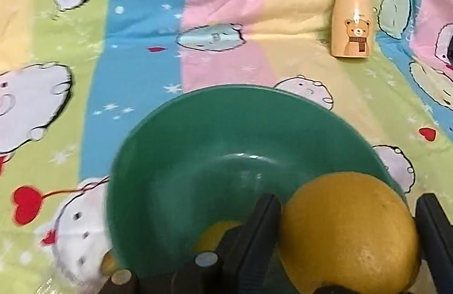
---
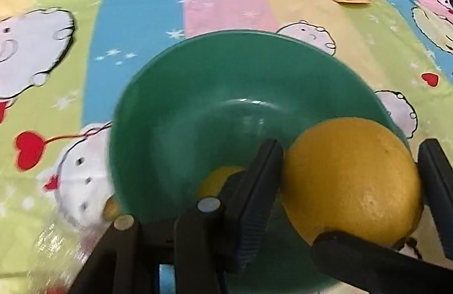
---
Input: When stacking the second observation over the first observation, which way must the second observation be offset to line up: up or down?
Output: down
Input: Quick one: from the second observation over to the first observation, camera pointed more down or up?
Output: up
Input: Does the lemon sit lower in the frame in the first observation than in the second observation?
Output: yes
